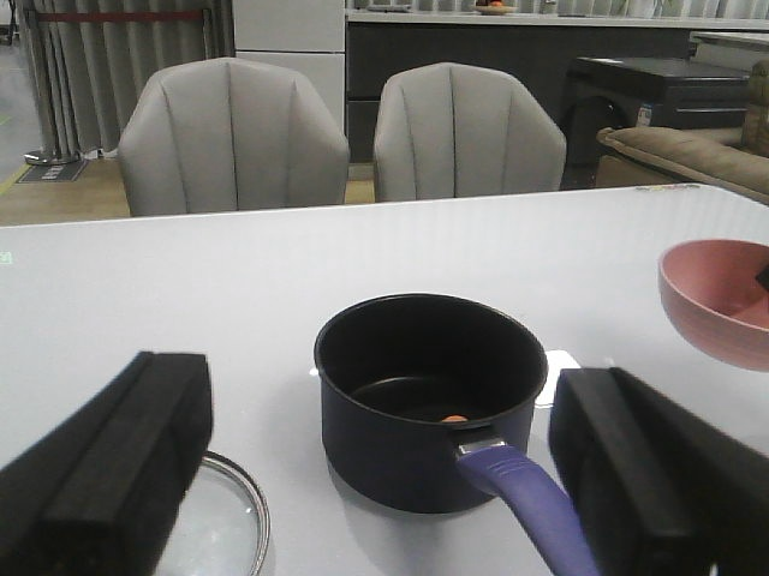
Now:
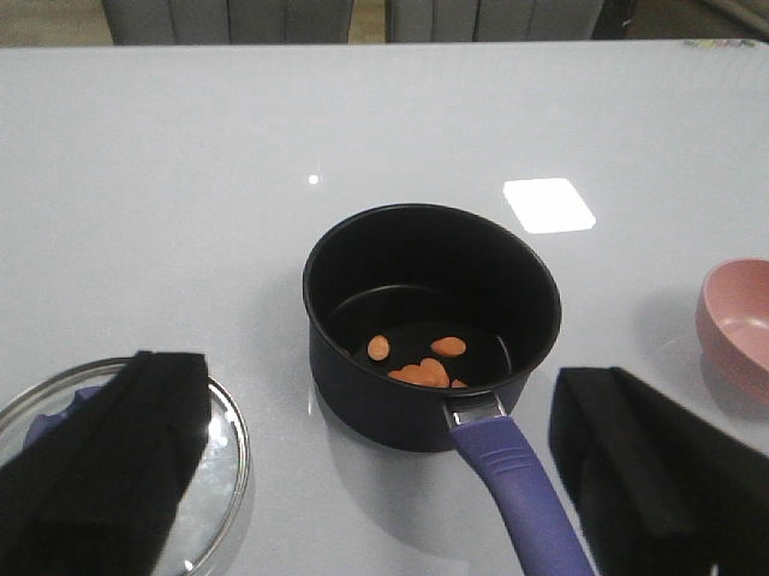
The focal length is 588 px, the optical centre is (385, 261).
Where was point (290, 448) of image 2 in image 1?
[307, 520]
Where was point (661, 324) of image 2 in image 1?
hidden
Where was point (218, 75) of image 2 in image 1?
[232, 232]
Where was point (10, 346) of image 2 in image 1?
hidden
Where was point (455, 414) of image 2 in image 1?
[461, 446]
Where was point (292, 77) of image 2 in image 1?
[297, 230]
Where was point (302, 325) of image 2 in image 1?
[314, 416]
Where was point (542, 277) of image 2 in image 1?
[530, 338]
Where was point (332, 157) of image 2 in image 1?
[335, 285]
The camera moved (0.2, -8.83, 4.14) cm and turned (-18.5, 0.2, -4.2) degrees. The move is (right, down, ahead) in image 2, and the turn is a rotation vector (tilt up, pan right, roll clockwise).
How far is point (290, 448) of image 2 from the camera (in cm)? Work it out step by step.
Same point in image 1: (307, 520)
Lens distortion: small
Corrected for the turn = (307, 520) rotated by (18.5, -0.2, 4.2) degrees = (301, 310)
Parallax in y = 310 - 448 = -138 px
Pixels from centre = 310 - 261 = 49 px
Depth = (focal length * move down - pixels from centre * move ahead) / parallax = (588 * (-8.83) - 49 * 4.14) / (-138) = (-5192.04 - 202.86) / (-138) = -5394.9 / (-138) = 39.1 cm
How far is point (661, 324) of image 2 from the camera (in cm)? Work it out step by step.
Same point in image 1: hidden, so can't triangulate
Depth by eye: about 49.2 cm
